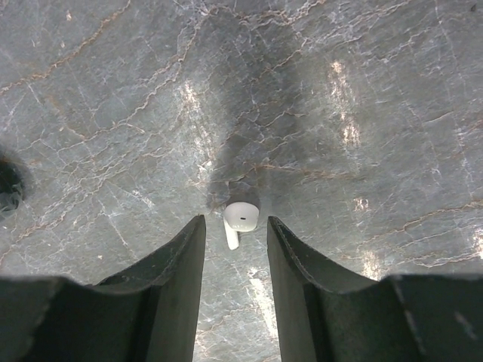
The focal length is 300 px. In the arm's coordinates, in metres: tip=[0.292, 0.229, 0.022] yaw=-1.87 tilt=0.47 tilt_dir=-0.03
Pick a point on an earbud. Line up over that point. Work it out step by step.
Earbud: pixel (240, 215)
Going straight down, the gripper lands at: (237, 218)
Offset right in the picture: about 0.002 m
Offset up in the picture: about 0.001 m
Picture right, in the arm's axes = (cos(yaw), sin(yaw)) = (cos(-1.87), sin(-1.87)) = (-0.295, -0.956)
Picture up, in the arm's axes = (-sin(yaw), cos(yaw)) = (0.956, -0.295)
Move = offset right * picture right + offset up * picture up = 0.002 * (-0.295, -0.956) + 0.001 * (0.956, -0.295) = (0.000, -0.002) m
Target = tip + move = (0.292, 0.229) + (0.000, -0.002) = (0.292, 0.227) m
Distance to move = sqrt(0.000^2 + (-0.002)^2) = 0.002 m
Lined up before the move (within 0.02 m)? 0.002 < 0.02, so yes
